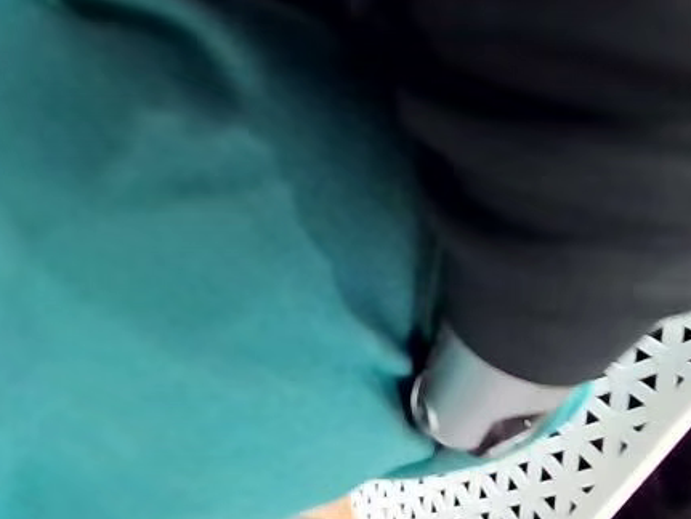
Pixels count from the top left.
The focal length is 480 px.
Report the point-to-point distance between the point at 153,426 and the teal cloth at pixel 111,269. Answer in mm. No need to be exact. -> 25
Say the depth of the point at 513,321. Answer in mm. No need to be exact. -> 68
How far does the camera sit from the point at 153,426 in mm? No need to be exact. -> 73
Estimate how far from the lens the teal cloth at pixel 111,269 is. Answer in mm. No need to be exact. -> 66
Tell me how far into the scene the point at 58,154 sits, measured from the camera. Answer in mm. No need to be exact. -> 62
Could you estimate how far the point at 345,117 is from the camera in mm? No need to be exact. -> 63
Distance from the point at 345,117 to the point at 416,321 in mm? No need to be exact. -> 32
